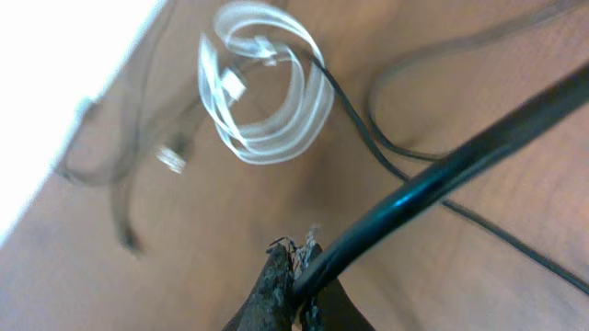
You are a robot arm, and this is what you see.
The depth of the spot at pixel (57, 213) is 14.2 in.
Looking at the spot at pixel (444, 39) and the spot at pixel (83, 234), what sits nearer the lens is the spot at pixel (444, 39).
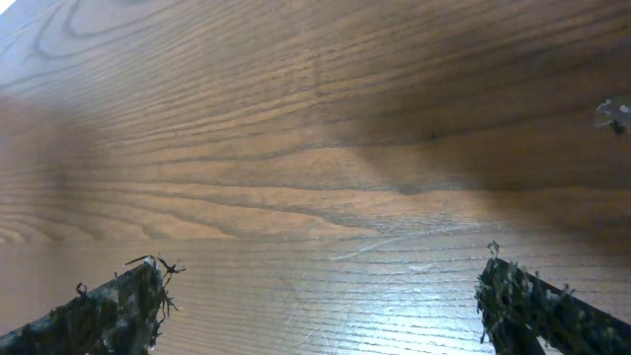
The depth of the spot at pixel (277, 273) is 8.0 in.
Looking at the spot at pixel (198, 337) and the spot at pixel (347, 119), what sits nearer the lens is the spot at pixel (347, 119).
